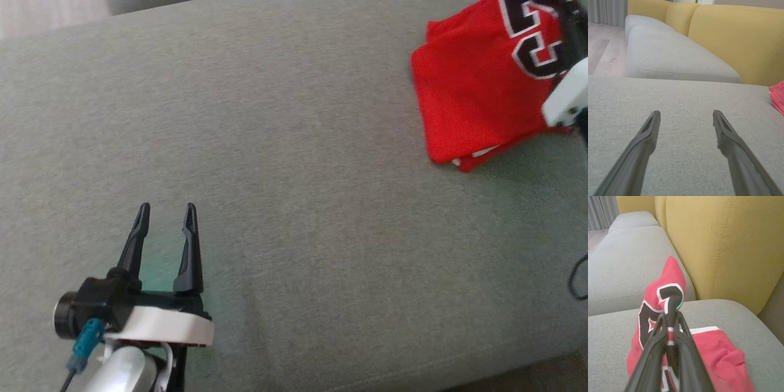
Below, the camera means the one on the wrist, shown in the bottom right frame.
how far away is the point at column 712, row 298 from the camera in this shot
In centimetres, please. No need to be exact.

Somewhere near 55 centimetres.

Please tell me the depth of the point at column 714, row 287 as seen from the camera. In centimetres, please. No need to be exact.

52 centimetres.

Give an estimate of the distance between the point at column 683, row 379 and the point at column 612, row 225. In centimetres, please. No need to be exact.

Roughly 190 centimetres.

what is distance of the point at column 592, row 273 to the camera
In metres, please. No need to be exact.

It's about 0.56 metres away.

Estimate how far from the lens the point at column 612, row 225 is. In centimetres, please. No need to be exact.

The depth is 152 centimetres.

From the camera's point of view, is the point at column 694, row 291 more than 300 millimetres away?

yes

